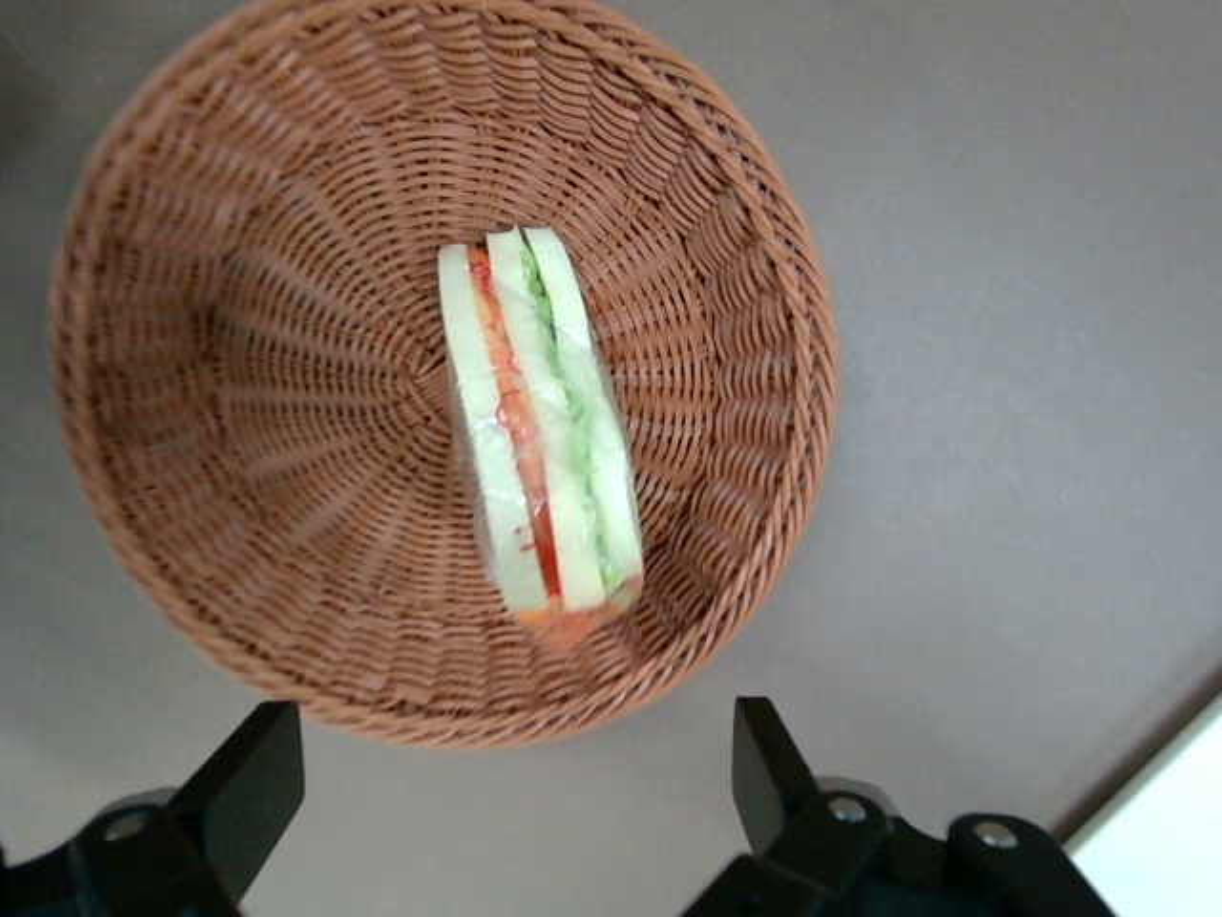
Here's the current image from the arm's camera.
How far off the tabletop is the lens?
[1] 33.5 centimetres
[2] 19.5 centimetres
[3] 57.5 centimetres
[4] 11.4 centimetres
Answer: 1
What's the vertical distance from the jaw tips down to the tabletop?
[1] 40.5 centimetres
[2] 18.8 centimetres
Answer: 2
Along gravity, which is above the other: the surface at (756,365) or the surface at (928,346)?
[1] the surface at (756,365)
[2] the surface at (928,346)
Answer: 1
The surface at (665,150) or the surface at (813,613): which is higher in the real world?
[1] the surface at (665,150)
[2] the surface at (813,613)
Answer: 1
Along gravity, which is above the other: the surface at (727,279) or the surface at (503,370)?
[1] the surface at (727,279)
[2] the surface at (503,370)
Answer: 2
